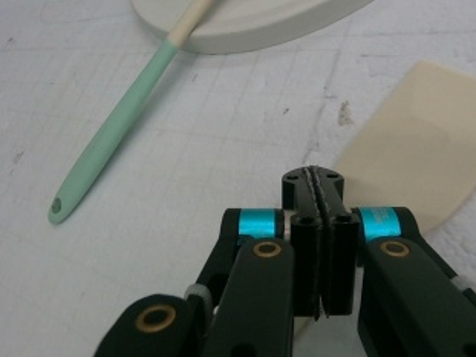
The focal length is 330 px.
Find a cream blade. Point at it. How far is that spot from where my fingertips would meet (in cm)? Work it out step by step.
Where the fingertips would meet: at (301, 202), depth: about 11.2 cm
Cream blade: at (440, 138), depth: about 10.7 cm
Ahead = object depth - fingertip depth = 10.7 - 11.2 = -0.5 cm
Right of the fingertips: about 4.4 cm
Down from the fingertips: about -2.1 cm
Straight-line distance = sqrt(ahead^2 + right^2 + down^2) = sqrt((-0.5)^2 + 4.4^2 + (-2.1)^2) = 4.9 cm
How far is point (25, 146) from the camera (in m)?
0.203
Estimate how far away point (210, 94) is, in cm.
15.7
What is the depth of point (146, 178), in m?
0.151
